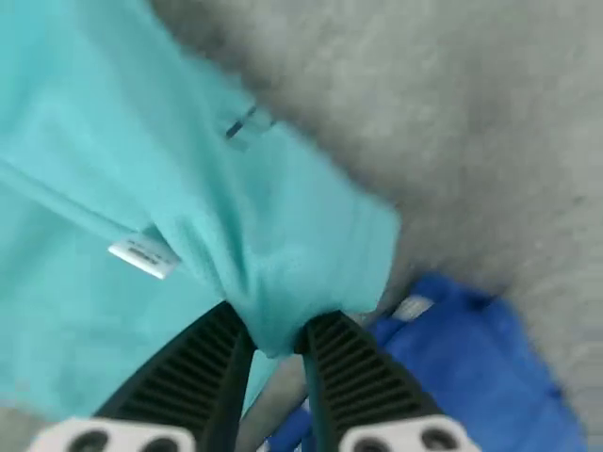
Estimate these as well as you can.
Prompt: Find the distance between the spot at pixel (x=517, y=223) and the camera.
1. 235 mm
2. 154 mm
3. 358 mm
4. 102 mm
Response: 1

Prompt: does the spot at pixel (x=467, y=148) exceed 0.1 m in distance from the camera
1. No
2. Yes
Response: 2

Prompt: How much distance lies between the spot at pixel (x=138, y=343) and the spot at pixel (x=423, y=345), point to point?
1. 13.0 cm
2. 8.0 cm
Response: 1

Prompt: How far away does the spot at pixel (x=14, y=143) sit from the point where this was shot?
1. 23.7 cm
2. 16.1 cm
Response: 2

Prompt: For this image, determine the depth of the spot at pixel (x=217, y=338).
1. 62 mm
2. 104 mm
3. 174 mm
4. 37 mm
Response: 2

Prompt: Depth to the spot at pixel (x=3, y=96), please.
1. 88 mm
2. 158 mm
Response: 2

